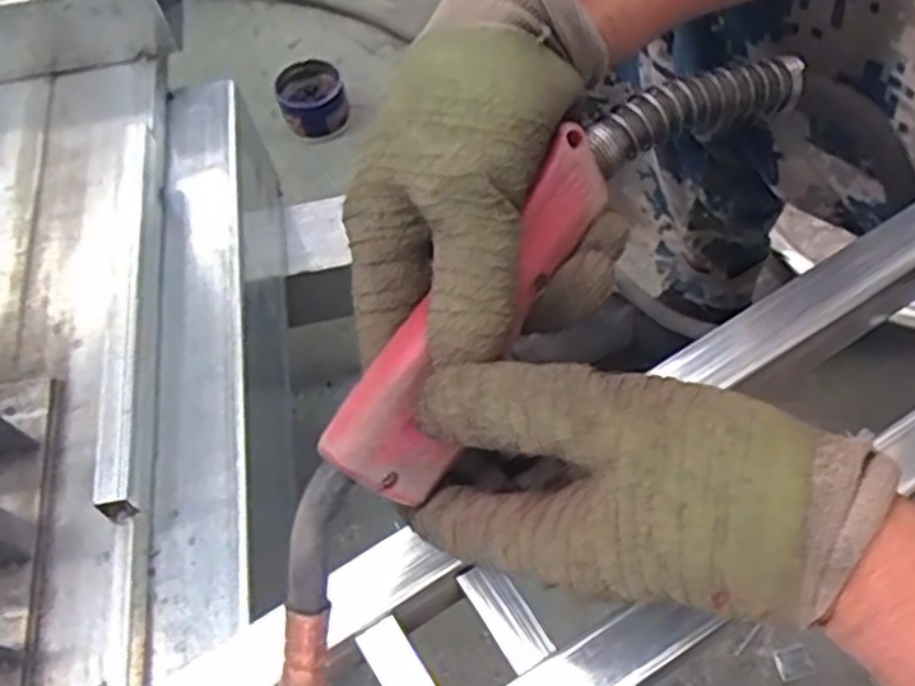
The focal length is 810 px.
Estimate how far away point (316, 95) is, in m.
0.930
